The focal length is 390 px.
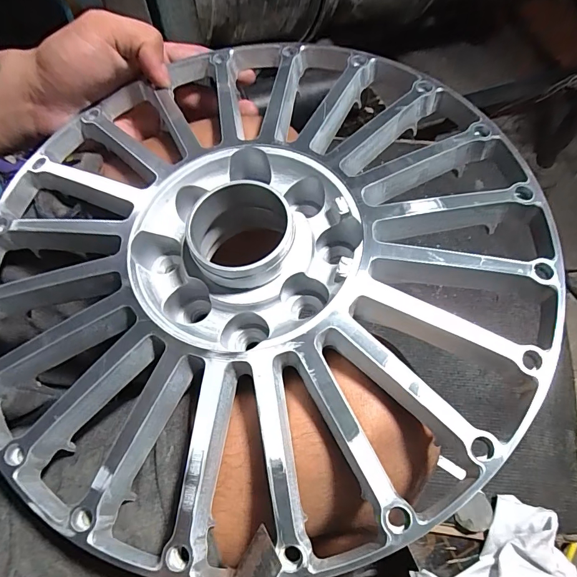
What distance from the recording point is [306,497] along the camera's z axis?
0.660ft

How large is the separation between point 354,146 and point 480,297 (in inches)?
4.90

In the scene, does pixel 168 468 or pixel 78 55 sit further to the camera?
pixel 78 55

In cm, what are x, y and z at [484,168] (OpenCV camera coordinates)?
(13.8, -8.1, 28.1)

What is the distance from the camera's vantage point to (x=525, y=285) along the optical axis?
22.2cm

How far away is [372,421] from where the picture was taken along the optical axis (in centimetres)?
20.5

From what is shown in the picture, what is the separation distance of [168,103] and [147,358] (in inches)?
7.52

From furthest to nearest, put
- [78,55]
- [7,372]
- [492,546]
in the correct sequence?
[492,546], [78,55], [7,372]

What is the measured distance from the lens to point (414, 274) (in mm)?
232

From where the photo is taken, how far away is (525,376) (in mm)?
197

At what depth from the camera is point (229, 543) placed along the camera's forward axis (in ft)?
0.672

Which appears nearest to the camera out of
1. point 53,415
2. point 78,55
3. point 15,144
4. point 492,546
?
point 53,415

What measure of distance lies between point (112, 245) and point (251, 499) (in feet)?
0.588

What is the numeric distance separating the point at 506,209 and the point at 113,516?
28.8cm

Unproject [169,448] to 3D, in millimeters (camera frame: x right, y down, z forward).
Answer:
(-68, 93, 214)

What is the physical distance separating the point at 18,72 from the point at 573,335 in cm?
92.5

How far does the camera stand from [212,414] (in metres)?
0.198

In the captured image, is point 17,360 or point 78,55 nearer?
point 17,360

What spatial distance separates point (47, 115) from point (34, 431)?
23.3cm

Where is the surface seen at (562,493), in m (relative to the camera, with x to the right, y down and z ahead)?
(0.364, 0.275, 0.477)

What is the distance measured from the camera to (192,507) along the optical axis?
0.180 m

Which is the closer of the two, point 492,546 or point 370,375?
point 370,375

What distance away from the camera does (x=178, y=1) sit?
0.504 metres
